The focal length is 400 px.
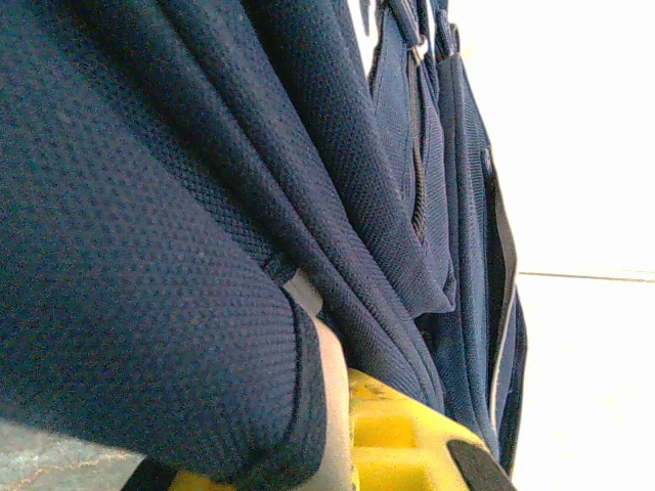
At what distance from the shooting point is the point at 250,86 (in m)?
0.068

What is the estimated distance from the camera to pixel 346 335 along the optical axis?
90mm

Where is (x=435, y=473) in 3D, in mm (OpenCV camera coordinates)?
(16, 32, 56)

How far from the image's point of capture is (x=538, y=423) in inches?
25.69

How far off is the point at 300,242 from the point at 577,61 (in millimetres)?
448

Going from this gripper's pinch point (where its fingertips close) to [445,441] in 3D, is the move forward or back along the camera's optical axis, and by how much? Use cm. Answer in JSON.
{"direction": "back", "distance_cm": 3.1}

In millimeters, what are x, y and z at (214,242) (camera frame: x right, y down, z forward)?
(-15, -1, 57)

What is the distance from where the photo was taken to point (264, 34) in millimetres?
77

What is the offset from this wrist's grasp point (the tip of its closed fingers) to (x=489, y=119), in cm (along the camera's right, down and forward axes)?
(20.4, -19.1, 39.9)

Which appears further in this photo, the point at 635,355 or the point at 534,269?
the point at 534,269

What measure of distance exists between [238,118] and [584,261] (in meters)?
0.791

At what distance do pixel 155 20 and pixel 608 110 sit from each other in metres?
0.516

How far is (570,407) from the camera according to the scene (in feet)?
2.102

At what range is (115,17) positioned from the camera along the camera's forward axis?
0.054m

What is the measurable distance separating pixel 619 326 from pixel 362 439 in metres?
0.766

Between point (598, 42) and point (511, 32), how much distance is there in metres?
0.078

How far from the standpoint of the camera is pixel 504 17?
38.1 cm

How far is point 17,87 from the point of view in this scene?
0.140 feet

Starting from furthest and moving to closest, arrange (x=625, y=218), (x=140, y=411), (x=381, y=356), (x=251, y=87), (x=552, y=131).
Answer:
1. (x=625, y=218)
2. (x=552, y=131)
3. (x=381, y=356)
4. (x=251, y=87)
5. (x=140, y=411)

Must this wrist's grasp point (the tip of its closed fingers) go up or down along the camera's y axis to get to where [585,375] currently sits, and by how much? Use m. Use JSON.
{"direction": "down", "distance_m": 0.177}

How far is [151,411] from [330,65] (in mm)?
70

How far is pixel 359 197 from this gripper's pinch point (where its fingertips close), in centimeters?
4.7

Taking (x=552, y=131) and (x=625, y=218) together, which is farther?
(x=625, y=218)

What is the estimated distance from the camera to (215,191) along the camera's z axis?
6.9cm

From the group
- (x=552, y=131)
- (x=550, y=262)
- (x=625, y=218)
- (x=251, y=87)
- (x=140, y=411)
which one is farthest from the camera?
(x=550, y=262)

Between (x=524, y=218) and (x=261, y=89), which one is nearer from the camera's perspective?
(x=261, y=89)

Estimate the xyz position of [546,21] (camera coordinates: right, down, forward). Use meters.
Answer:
(0.209, -0.210, 0.372)
